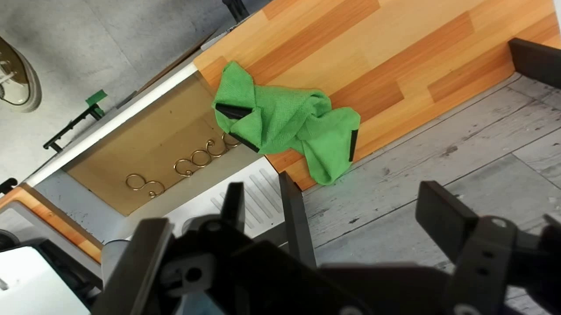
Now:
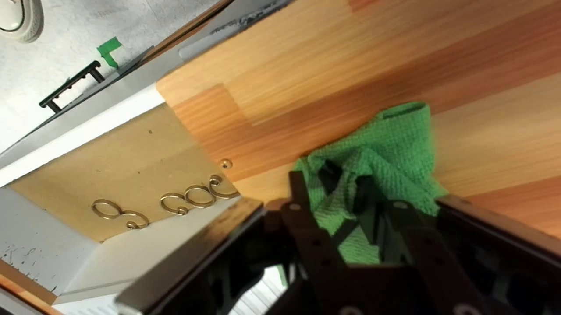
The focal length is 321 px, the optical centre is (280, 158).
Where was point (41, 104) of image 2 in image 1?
[45, 146]
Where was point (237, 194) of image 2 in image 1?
[225, 151]
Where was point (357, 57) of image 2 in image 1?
[275, 37]
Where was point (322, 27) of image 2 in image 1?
[260, 27]
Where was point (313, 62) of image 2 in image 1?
[258, 41]
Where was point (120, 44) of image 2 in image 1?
[105, 95]
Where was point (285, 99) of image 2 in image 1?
[249, 60]
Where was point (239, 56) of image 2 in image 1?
[228, 43]
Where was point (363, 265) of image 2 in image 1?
on the gripper
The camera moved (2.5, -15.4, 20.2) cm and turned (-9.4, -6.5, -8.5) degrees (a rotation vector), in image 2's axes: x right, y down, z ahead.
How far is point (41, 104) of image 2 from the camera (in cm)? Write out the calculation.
In image 1: (45, 146)
Lens distortion: small
With the camera's turn undone = (45, 146) rotated by (9.4, 6.5, 8.5) degrees = (99, 65)
Parallax in x = 99 − 41 = 58 px
Pixels from centre = 99 − 280 = -181 px
Depth = (focal length × move right − pixels from centre × move ahead) ÷ parallax = (321 × 2.5 − (-181) × 20.2) ÷ 58 = (802.5 − (-3656.2)) ÷ 58 = 4458.7 ÷ 58 = 76.9 cm
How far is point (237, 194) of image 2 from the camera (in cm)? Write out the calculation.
In image 1: (225, 151)
Lens distortion: small
With the camera's turn undone = (225, 151) rotated by (9.4, 6.5, 8.5) degrees = (267, 93)
Parallax in y = 93 − 194 = -101 px
Pixels from centre = 93 − 158 = -65 px
Depth = (focal length × move down − pixels from centre × move ahead) ÷ parallax = (321 × (-15.4) − (-65) × 20.2) ÷ (-101) = (-4943.4 − (-1313)) ÷ (-101) = -3630.4 ÷ (-101) = 35.9 cm
